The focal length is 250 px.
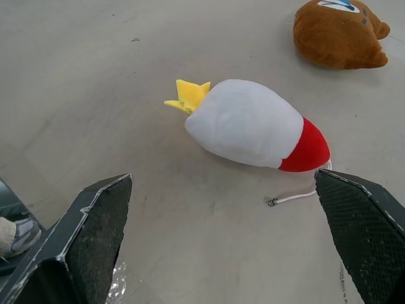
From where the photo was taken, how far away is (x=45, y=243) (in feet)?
0.194

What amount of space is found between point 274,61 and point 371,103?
0.334 feet

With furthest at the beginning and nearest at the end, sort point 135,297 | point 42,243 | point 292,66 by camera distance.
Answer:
point 292,66
point 135,297
point 42,243

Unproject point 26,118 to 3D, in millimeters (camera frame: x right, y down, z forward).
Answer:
(-158, -30, 224)

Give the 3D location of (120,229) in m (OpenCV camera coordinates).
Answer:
(-0.028, 0.027, 0.087)

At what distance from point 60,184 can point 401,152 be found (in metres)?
0.284

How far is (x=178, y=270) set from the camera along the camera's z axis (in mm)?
169

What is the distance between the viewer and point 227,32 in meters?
0.290

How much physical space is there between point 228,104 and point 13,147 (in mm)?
184

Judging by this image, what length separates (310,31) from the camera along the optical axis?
0.246 metres

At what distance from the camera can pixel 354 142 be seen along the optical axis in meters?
0.220

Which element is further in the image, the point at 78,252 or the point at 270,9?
the point at 270,9

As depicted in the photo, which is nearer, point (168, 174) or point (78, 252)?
point (78, 252)

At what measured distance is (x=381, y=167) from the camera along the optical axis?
0.685ft

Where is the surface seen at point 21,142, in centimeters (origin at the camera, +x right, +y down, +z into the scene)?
(-15.5, -0.8, 21.3)

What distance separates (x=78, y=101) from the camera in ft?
0.768

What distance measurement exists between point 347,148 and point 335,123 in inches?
1.05

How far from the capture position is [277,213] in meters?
0.189

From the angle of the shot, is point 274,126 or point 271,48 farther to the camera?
point 271,48

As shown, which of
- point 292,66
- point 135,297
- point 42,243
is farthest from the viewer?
point 292,66

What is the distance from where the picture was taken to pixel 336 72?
0.859ft

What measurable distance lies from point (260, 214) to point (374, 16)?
219 mm

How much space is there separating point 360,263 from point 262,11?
0.316 m
